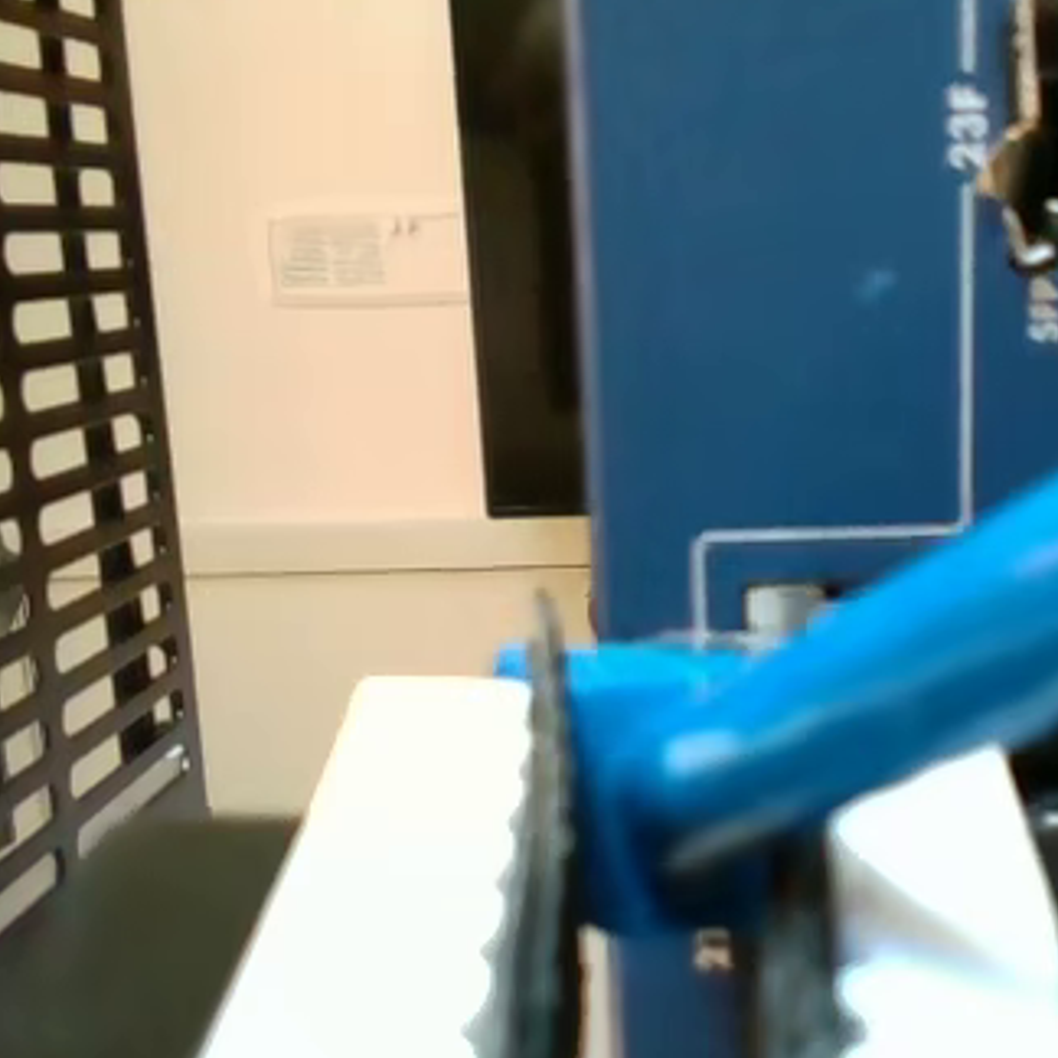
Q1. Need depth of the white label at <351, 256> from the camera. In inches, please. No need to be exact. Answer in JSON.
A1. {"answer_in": 90}

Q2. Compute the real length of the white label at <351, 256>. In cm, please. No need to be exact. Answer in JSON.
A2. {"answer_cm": 22}

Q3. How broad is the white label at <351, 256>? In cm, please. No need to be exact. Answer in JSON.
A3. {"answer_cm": 10}

